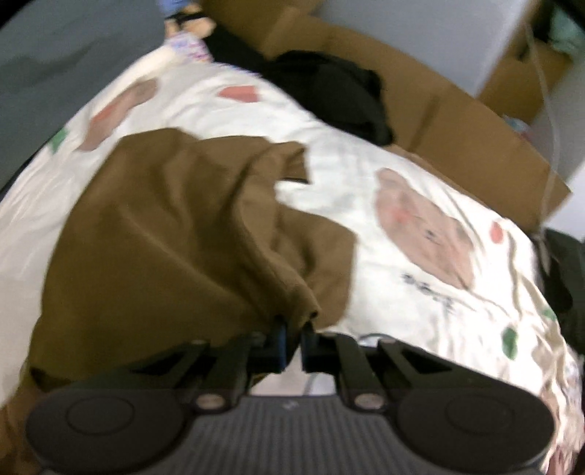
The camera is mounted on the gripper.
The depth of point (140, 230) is 227 millimeters.
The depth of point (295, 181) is 365 millimeters.
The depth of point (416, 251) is 359 millimeters.
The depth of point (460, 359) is 282 millimeters.
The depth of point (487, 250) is 430 millimeters.
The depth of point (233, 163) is 304 millimeters.
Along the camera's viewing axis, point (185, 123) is 324 millimeters out.
